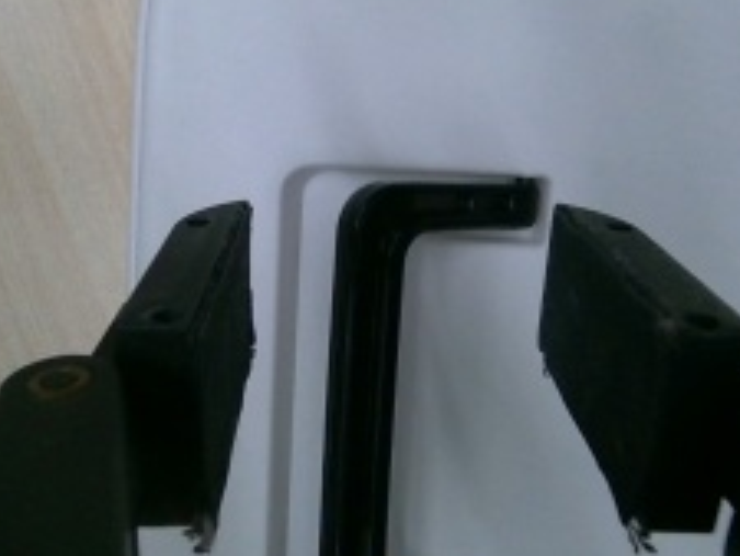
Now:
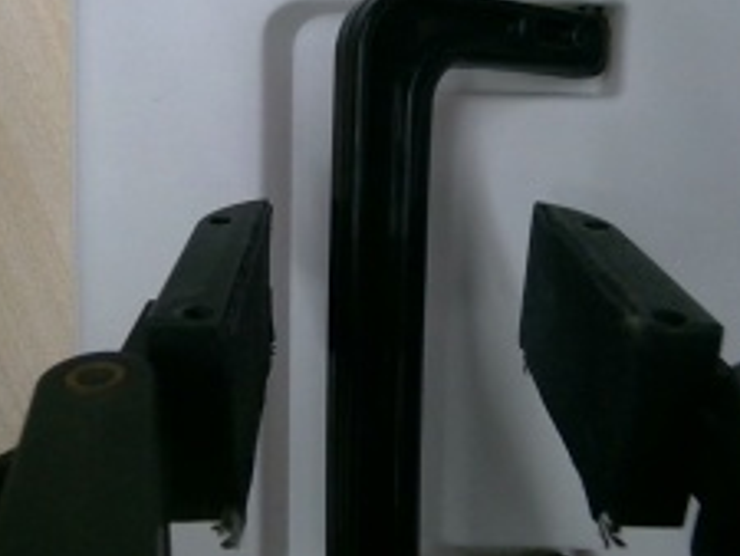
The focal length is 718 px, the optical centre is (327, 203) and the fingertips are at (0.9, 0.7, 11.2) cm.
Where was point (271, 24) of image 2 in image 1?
[287, 182]
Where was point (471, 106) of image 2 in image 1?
[435, 258]
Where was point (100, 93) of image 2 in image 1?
[156, 225]
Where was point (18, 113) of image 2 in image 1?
[80, 220]
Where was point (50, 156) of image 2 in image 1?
[105, 255]
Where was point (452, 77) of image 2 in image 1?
[421, 240]
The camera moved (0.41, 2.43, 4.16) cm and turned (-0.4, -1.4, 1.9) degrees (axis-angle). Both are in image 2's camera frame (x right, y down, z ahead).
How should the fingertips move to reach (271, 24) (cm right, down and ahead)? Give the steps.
In image 1: (287, 182)
Lens distortion: small
Corrected for the turn = (287, 182) rotated by (0.4, 1.4, -1.9) degrees = (304, 178)
Shift in y = 178 − 24 = 154 px
Pixels from centre = 178 − 203 = -25 px
Depth = (focal length × move down − pixels from centre × move ahead) / shift = (718 × 2.43 − (-25) × 4.16) / 154 = (1744.74 − (-104)) / 154 = 1848.74 / 154 = 12.0 cm
Right of the camera = (x − centre x) × depth / focal length = (271 − 327) × 12.0 / 718 = -0.9 cm
Down from the camera = (y − centre y) × depth / focal length = (24 − 203) × 12.0 / 718 = -3.0 cm
From the fingertips = (right, down, depth) − fingertips = (-0.9, -3.0, 12.0) − (0.9, 0.7, 11.2) = (-1.8, -3.7, 0.8) cm
Between the fingers? no
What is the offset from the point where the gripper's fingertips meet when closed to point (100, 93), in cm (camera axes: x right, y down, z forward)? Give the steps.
In image 1: (156, 225)
Lens distortion: small
Corrected for the turn = (156, 225) rotated by (0.4, 1.4, -1.9) degrees = (175, 225)
Shift in y = 225 − 93 = 132 px
Pixels from centre = 225 − 203 = 22 px
Depth = (focal length × move down − pixels from centre × move ahead) / shift = (718 × 2.43 − 22 × 4.16) / 132 = (1744.74 − 91.52) / 132 = 1653.22 / 132 = 12.5 cm
Right of the camera = (x − centre x) × depth / focal length = (100 − 327) × 12.5 / 718 = -4.0 cm
Down from the camera = (y − centre y) × depth / focal length = (93 − 203) × 12.5 / 718 = -1.9 cm
From the fingertips = (right, down, depth) − fingertips = (-4.0, -1.9, 12.5) − (0.9, 0.7, 11.2) = (-4.9, -2.6, 1.3) cm
Between the fingers? no
